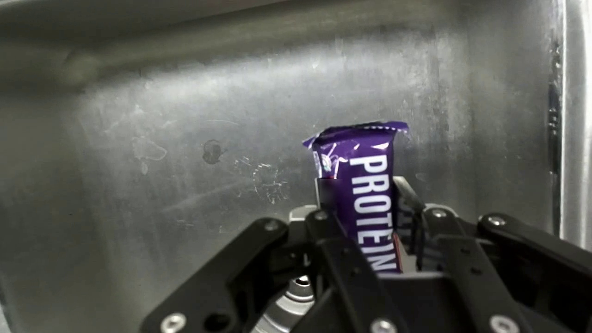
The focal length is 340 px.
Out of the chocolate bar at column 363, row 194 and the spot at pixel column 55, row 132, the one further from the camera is the spot at pixel column 55, row 132.
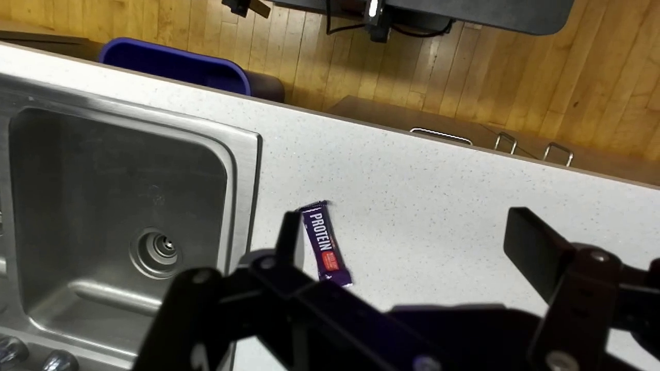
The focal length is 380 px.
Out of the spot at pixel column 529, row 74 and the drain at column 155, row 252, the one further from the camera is the spot at pixel column 529, row 74.
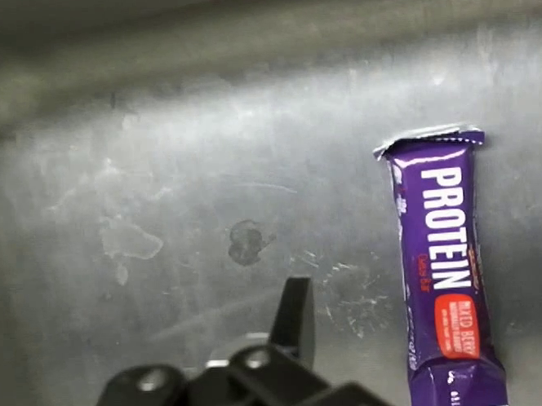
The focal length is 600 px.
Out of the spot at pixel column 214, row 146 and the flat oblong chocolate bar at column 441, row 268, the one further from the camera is the spot at pixel column 214, row 146.
